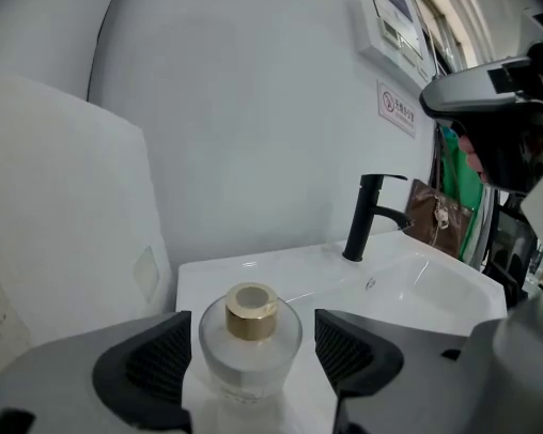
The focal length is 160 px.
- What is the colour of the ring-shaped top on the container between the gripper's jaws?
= Gold
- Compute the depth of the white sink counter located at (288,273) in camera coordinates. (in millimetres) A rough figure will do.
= 257
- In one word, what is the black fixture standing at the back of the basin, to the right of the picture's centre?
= Faucet
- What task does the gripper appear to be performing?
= Grasping or placing a small container
